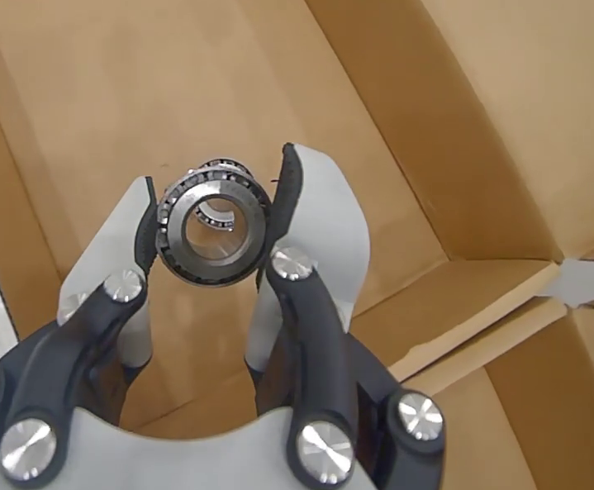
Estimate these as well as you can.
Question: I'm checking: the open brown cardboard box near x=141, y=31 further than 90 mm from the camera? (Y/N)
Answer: Y

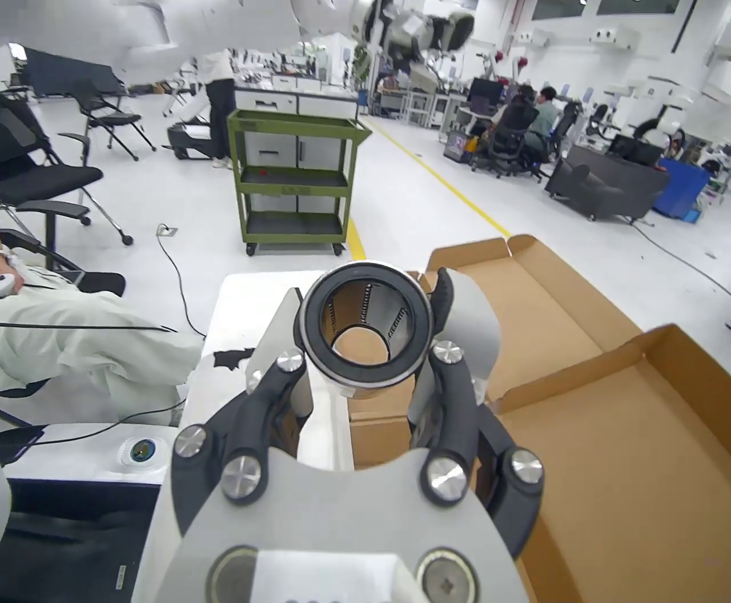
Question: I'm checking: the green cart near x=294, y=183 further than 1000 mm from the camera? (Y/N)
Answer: Y

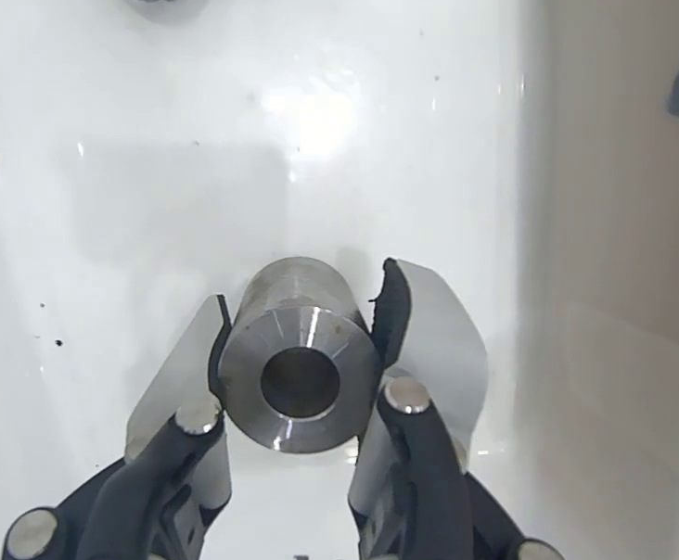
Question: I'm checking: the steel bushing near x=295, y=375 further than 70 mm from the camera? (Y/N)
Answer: Y

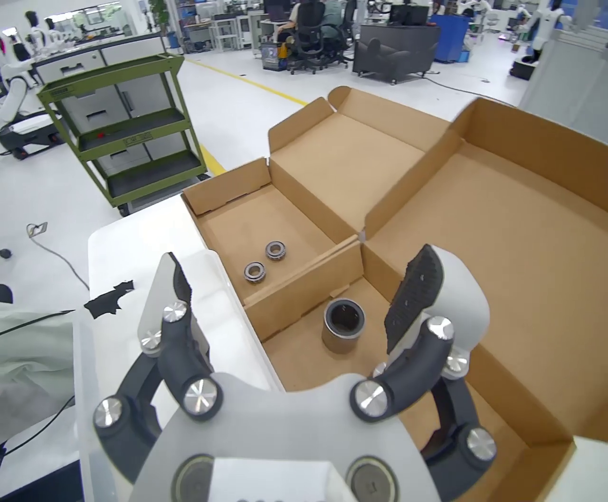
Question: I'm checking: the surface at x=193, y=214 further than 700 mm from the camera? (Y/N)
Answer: N

